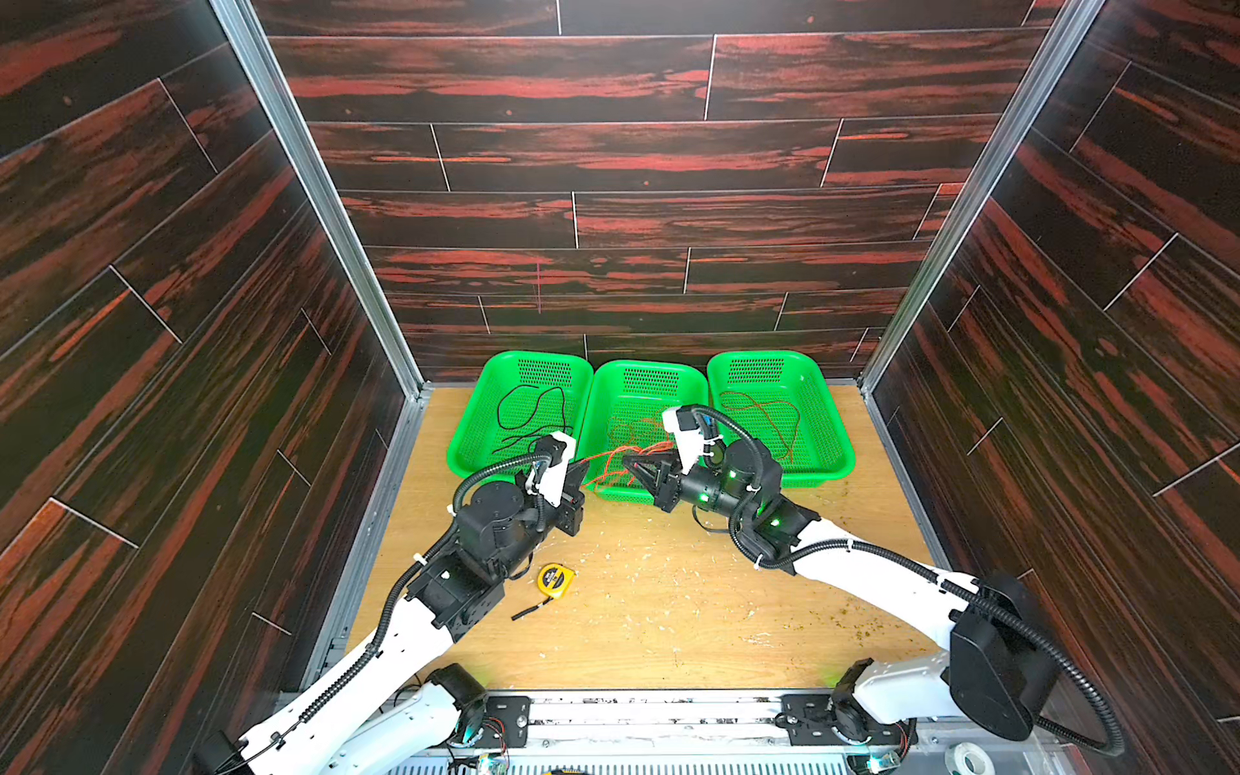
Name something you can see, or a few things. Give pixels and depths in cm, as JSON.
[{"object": "black cable", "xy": [564, 425], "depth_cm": 113.4}, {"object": "dark red cable", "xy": [790, 455], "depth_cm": 106.6}, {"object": "yellow tape measure", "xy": [555, 580], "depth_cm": 88.5}]
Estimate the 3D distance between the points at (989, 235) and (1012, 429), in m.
0.355
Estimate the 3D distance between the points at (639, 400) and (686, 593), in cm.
47.9
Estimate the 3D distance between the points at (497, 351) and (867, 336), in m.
0.896
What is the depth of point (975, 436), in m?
0.880
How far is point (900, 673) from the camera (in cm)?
57.6
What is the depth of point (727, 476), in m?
0.598
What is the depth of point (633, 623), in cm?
85.3
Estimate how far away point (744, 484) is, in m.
0.584
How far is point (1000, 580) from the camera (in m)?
0.449
